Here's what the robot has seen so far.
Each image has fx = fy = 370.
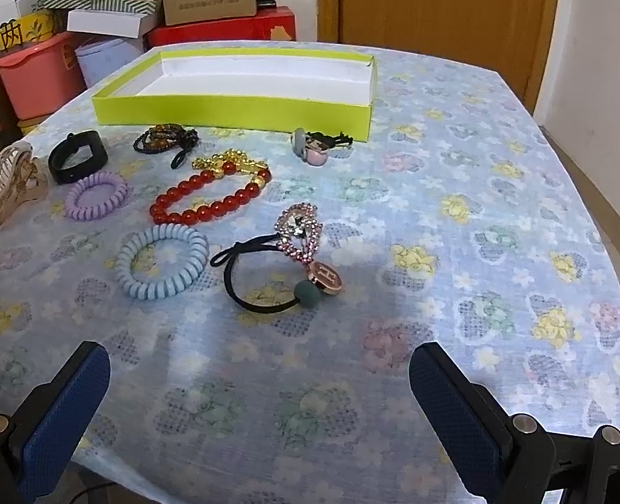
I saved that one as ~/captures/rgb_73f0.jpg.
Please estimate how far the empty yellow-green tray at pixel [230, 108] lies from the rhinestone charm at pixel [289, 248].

roughly 15.7 cm

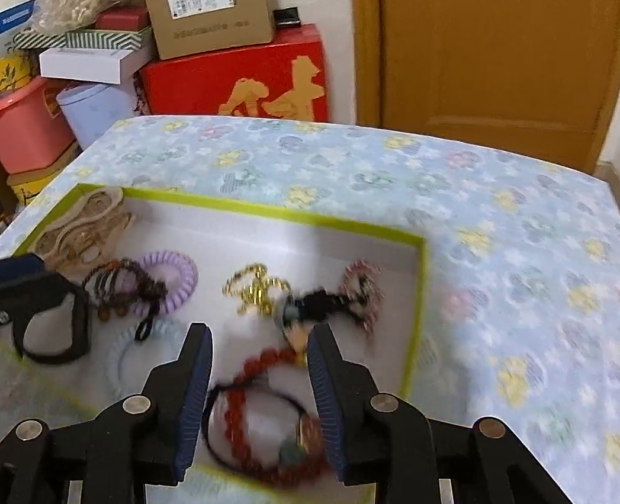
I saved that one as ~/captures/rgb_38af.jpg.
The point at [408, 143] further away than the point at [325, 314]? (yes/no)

yes

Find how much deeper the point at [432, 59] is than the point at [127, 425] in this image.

roughly 71.8 cm

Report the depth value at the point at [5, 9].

roughly 47.7 cm

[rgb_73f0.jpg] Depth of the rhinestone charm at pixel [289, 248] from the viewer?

roughly 20.1 cm

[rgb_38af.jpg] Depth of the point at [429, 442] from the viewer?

roughly 6.7 cm

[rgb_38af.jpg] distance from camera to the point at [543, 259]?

roughly 22.5 cm

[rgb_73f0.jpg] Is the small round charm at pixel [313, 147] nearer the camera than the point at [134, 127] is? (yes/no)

yes

